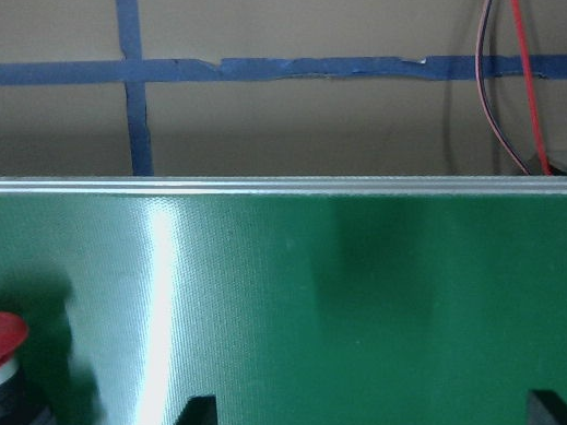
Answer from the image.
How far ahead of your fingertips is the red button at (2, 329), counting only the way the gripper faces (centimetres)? Approximately 2.0 centimeters.
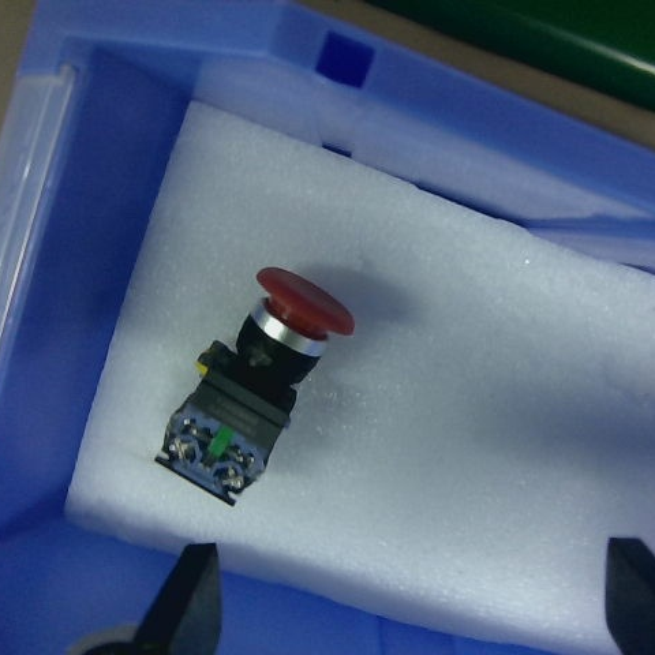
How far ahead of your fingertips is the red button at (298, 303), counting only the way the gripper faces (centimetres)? Approximately 5.2 centimeters.
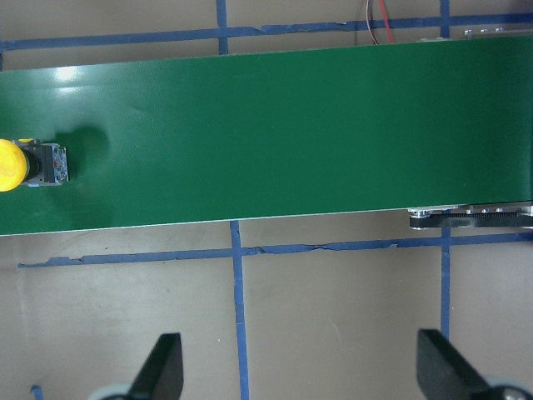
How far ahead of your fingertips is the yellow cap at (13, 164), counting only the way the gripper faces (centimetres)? Approximately 14.8 centimeters.
